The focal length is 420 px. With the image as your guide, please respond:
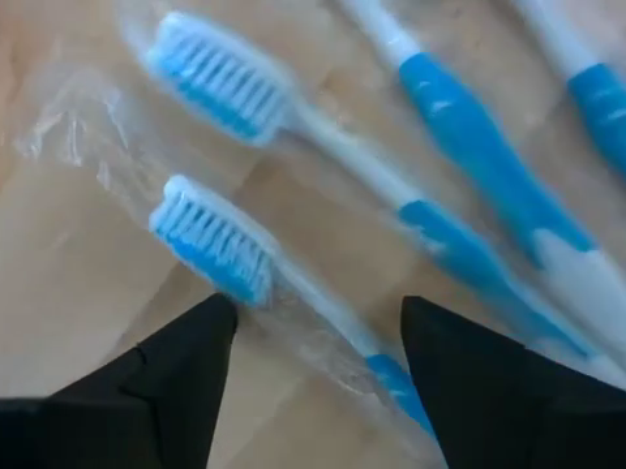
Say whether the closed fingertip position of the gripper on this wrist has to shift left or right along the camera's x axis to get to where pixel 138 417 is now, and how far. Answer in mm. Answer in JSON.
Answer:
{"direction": "left", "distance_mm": 24}

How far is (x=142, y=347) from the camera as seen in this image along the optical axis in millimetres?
73

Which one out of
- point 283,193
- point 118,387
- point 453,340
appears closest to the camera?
point 118,387

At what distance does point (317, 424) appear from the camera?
0.414ft

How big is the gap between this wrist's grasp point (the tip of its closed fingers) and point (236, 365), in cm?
3.0

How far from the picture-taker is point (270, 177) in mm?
112

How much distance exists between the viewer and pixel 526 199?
11.6 centimetres

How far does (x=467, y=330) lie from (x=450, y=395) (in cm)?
1.3

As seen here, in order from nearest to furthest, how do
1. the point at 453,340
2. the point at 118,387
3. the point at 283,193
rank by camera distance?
the point at 118,387, the point at 453,340, the point at 283,193

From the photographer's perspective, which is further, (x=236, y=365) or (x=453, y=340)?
(x=236, y=365)

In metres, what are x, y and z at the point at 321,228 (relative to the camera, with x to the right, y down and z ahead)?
(0.002, -0.002, 0.115)

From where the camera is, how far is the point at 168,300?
0.393ft

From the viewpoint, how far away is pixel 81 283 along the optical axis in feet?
0.378

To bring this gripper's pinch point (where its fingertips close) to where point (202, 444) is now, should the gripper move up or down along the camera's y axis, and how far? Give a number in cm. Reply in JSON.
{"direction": "down", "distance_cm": 2.2}

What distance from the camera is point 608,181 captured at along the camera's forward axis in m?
0.123

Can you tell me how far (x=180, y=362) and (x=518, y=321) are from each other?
0.317ft

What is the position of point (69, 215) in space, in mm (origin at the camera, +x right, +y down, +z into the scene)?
(-68, -5, 112)

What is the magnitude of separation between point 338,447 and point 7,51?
0.145 metres

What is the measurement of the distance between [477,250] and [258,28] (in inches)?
3.23

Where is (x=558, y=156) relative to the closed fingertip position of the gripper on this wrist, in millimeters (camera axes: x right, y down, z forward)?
(66, -41, 10)

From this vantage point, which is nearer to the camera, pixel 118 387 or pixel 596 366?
pixel 118 387

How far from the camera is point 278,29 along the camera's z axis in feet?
0.353

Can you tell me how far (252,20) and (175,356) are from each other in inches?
3.33

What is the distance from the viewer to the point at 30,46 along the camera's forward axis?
0.104 m

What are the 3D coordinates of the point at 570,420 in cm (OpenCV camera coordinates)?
(3.2, 2.3, 5.5)

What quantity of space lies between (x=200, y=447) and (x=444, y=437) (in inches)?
1.93

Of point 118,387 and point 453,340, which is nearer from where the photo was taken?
point 118,387
